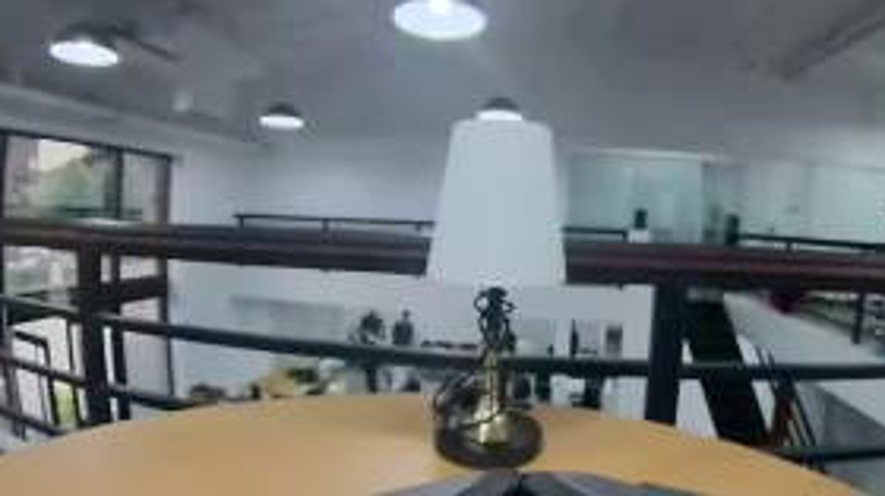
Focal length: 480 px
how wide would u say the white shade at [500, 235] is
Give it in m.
0.119 m
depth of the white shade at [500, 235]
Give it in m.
0.464 m
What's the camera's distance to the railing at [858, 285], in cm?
77.9 cm
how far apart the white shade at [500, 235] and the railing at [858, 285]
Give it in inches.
29.1 in
